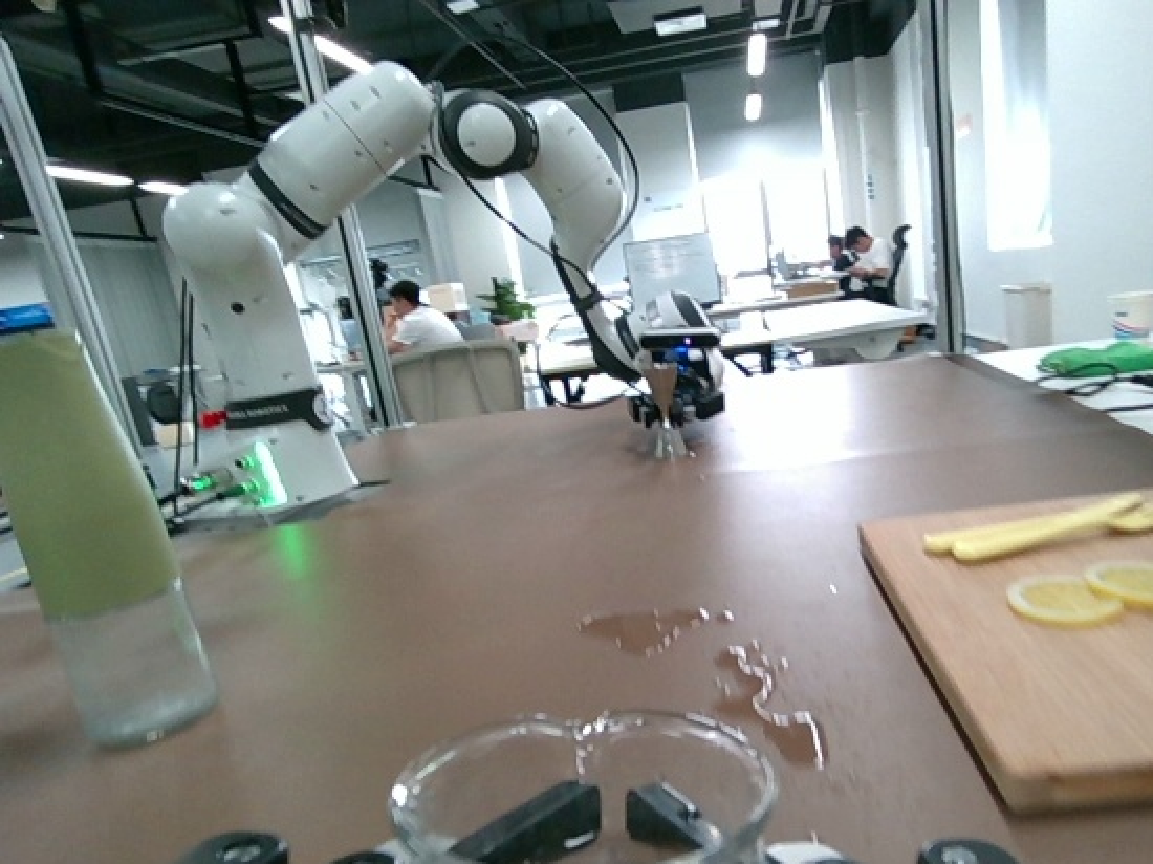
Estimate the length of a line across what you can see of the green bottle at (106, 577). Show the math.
Real size: about 23.6 cm
Opposite edges: (19, 332), (163, 735)
Size in pixels = sqrt((163 - 19)^2 + (735 - 332)^2) = 428 px
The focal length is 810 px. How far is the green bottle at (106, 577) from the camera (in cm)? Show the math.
Distance from the camera = focal length * real size / size in pixels = 810 * 23.6 / 428 = 44.7 cm
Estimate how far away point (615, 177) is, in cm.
107.4
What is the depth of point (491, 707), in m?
0.454
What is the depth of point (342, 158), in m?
0.974
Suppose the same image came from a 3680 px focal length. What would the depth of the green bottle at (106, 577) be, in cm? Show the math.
Distance from the camera = focal length * real size / size in pixels = 3680 * 23.6 / 428 = 202.9 cm
